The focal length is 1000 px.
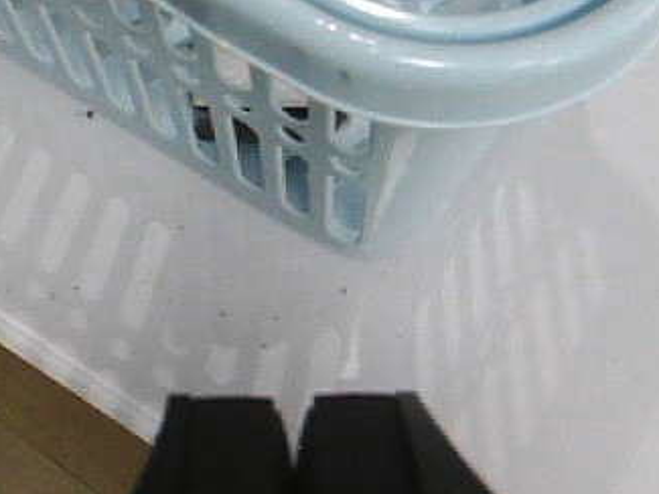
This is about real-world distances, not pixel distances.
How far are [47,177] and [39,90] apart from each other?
0.040 m

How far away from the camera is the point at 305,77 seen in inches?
8.10

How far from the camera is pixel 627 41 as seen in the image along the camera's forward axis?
0.682 feet

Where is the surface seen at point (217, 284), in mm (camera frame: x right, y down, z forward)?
(-42, 14, 374)

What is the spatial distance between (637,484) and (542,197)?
0.111 m

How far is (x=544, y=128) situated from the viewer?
0.409m

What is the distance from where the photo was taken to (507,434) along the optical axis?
36.0 centimetres

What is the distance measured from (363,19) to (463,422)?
19.8 centimetres

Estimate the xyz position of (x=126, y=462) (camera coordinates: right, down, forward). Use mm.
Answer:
(-238, 253, 1177)

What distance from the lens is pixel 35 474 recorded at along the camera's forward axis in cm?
116.6

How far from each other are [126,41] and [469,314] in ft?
0.527

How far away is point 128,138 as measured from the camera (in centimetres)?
39.6

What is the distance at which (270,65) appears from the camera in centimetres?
20.9

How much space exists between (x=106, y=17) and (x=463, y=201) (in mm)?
161

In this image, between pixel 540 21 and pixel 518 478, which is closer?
pixel 540 21

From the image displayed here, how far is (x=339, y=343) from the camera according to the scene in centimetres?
36.9

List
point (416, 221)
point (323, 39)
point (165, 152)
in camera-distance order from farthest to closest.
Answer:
point (165, 152) > point (416, 221) > point (323, 39)

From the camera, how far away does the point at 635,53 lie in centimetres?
21.5

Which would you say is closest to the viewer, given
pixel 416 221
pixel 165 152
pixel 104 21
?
pixel 104 21

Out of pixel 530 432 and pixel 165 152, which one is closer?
pixel 530 432

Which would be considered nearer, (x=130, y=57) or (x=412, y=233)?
(x=130, y=57)

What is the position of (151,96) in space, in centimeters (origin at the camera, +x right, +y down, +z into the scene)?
(-6.4, -5.4, 35.2)

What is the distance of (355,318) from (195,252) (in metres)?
0.066
